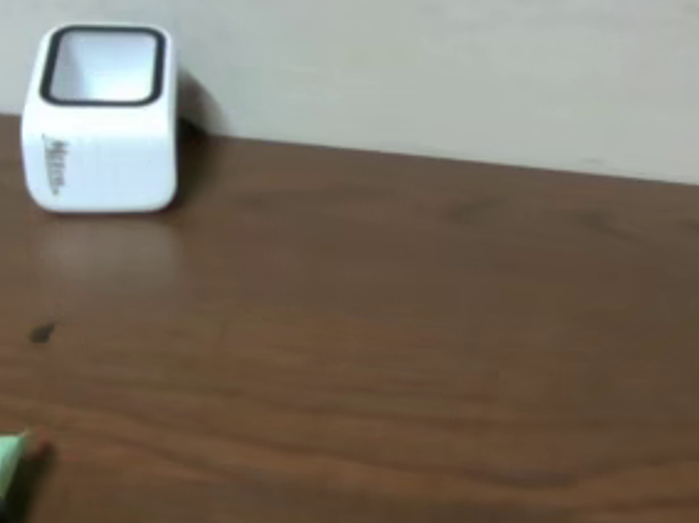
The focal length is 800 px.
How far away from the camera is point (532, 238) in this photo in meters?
0.51

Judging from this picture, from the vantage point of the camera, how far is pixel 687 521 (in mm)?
310

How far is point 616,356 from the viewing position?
405 millimetres

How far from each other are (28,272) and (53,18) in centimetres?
24.4

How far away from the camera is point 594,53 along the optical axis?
0.56 meters

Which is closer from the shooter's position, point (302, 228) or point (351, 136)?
point (302, 228)

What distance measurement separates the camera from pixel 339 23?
0.58m

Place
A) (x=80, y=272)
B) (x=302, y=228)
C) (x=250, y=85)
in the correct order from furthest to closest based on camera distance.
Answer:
(x=250, y=85) > (x=302, y=228) > (x=80, y=272)

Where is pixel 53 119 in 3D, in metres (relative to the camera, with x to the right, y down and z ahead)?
(-0.171, -0.082, 0.480)

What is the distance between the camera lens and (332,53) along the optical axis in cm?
58.8

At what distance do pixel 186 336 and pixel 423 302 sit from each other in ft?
0.42

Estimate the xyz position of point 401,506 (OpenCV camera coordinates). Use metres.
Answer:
(0.021, 0.097, 0.314)

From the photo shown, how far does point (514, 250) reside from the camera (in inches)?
19.58

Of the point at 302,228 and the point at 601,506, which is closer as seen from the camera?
the point at 601,506

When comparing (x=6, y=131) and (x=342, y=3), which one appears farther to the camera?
(x=6, y=131)

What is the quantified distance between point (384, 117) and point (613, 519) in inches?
14.65

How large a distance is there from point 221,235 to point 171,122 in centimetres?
7.4

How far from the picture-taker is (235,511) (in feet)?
1.02

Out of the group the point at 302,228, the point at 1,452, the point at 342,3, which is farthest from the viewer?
the point at 342,3

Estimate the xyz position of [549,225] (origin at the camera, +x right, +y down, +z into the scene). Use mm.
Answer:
(134, -24, 526)

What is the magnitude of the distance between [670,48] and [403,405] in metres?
0.35

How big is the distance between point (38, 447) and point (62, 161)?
205mm

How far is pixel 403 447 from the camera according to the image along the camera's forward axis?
343 mm
